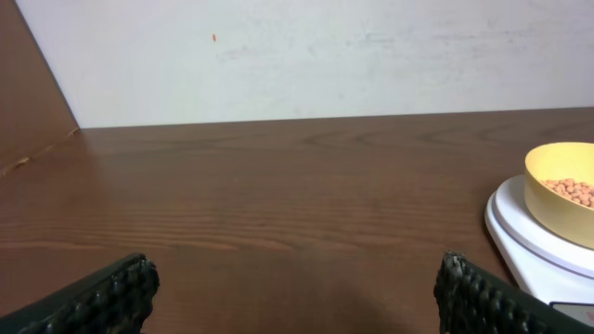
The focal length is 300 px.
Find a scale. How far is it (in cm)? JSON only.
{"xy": [549, 263], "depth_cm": 25.1}
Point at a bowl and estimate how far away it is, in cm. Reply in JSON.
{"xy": [560, 160], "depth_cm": 29.9}
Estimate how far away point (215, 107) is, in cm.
61.0
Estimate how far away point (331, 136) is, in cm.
53.5
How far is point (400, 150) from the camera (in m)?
0.476
